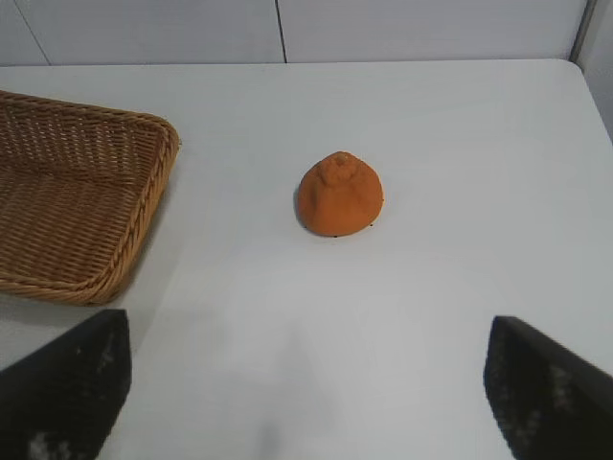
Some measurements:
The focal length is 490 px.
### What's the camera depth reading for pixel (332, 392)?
I'd say 362 mm.

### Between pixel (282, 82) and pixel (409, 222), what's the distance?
The distance is about 306 mm.

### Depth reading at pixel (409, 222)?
Approximately 474 mm.

